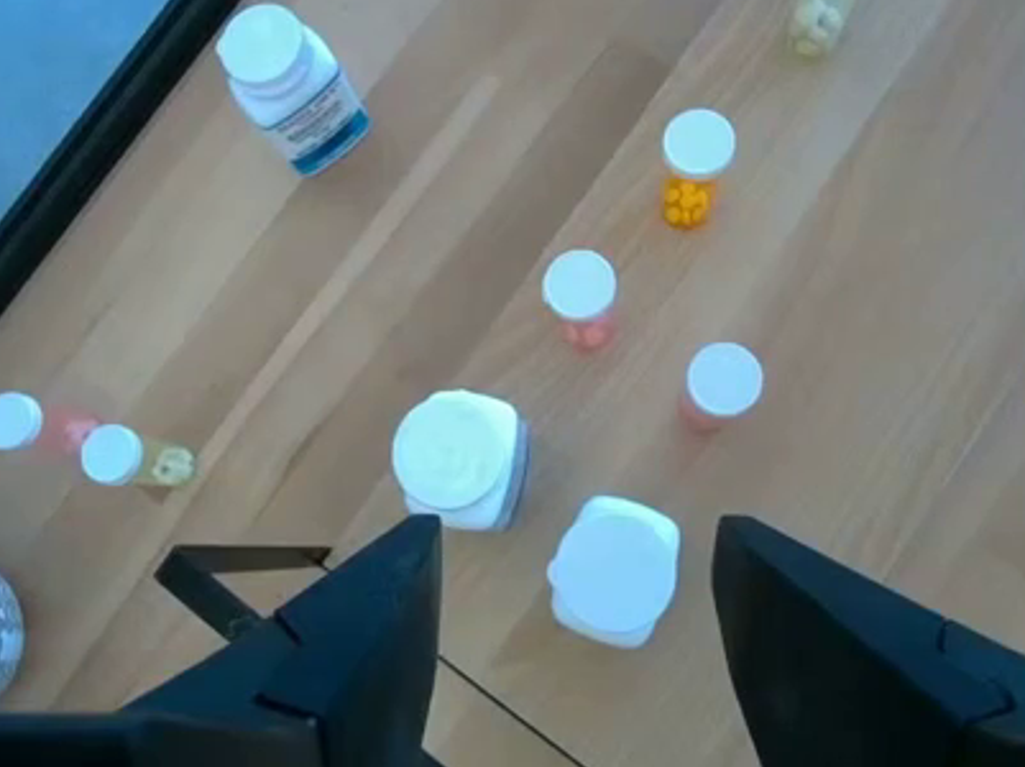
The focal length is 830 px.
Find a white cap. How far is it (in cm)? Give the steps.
Position in the image: (699, 141)
Opposite edges: (663, 143), (734, 143)
Size in pixels = 734 - 663 = 71 px
Real size ≈ 2.7 cm
Depth = focal length * real size / size in pixels = 830 * 2.7 / 71 = 31.6 cm
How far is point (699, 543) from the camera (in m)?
0.349
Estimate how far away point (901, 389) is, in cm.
34.8
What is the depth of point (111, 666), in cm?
42.4
